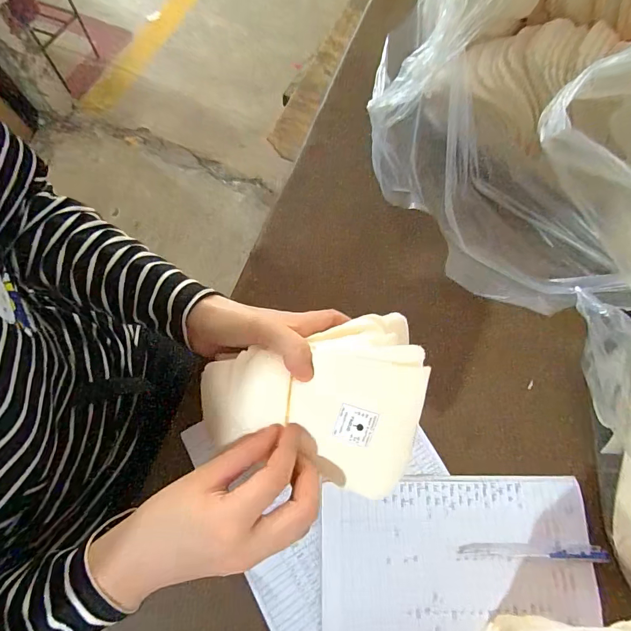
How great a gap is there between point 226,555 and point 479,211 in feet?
1.282

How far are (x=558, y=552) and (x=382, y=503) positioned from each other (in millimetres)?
163

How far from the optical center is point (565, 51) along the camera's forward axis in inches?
14.75

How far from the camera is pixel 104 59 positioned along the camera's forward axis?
1299mm

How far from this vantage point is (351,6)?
1.123 meters

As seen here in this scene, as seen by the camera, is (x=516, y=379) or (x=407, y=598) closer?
(x=407, y=598)

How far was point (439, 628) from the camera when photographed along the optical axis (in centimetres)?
33.4

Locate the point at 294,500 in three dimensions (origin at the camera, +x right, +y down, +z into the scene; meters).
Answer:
(-0.013, 0.119, 0.246)

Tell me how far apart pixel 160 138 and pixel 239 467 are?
128.6cm

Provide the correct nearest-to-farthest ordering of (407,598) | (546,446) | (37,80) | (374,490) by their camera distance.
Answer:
(374,490) → (407,598) → (546,446) → (37,80)

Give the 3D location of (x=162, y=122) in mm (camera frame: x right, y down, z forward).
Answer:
(-505, -638, 1267)

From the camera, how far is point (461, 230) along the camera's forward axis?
409 millimetres

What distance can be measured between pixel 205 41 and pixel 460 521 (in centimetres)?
156.8

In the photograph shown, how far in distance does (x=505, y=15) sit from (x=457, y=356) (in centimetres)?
34.5

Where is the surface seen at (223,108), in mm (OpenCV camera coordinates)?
(-301, -677, 1255)

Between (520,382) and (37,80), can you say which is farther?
(37,80)

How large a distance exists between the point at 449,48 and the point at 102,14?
162.2 centimetres

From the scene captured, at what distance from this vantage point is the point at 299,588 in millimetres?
341

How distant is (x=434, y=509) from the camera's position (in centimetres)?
36.1

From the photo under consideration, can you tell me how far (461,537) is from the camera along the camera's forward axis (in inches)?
13.97

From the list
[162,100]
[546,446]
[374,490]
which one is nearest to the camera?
[374,490]

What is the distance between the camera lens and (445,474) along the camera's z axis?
14.70 inches

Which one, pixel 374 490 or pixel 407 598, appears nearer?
pixel 374 490
